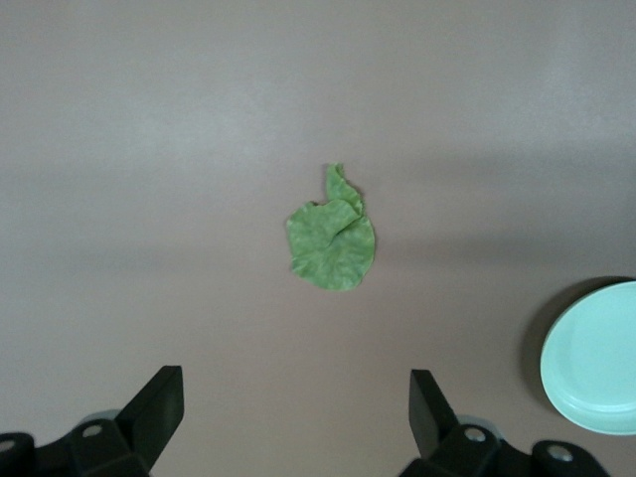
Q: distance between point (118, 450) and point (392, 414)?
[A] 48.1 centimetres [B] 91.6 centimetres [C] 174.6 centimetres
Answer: [A]
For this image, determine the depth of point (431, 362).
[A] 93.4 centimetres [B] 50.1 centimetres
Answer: [B]
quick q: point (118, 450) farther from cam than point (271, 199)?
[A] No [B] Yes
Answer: [A]
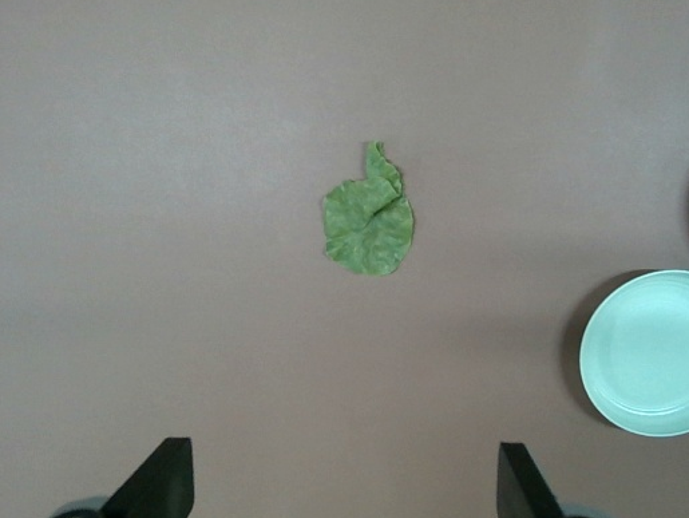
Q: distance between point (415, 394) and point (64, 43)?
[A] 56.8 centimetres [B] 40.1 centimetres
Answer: [A]
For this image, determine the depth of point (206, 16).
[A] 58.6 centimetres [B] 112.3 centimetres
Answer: [A]
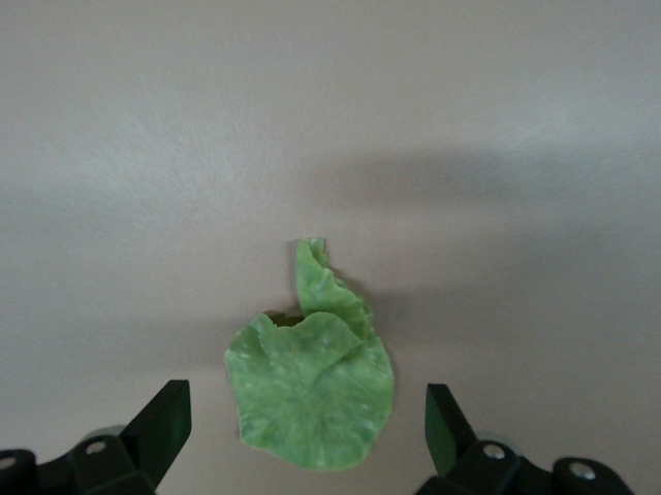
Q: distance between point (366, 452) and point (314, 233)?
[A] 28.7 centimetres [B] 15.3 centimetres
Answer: [B]
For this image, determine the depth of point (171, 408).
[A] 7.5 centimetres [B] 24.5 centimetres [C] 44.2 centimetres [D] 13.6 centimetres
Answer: [D]
